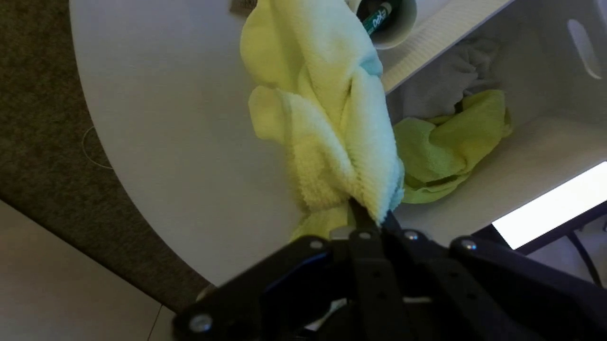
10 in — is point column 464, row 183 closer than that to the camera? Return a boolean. false
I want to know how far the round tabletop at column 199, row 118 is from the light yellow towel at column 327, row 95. 20.9 in
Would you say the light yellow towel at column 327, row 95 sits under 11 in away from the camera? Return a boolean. true
